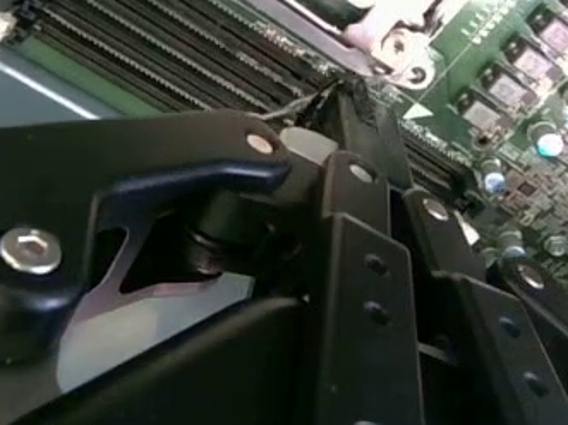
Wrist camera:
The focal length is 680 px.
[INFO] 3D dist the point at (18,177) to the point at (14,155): 0.5 cm
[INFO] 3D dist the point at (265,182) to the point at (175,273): 2.1 cm
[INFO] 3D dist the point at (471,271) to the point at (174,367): 5.8 cm
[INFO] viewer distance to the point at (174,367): 7.5 cm
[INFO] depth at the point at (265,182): 11.4 cm
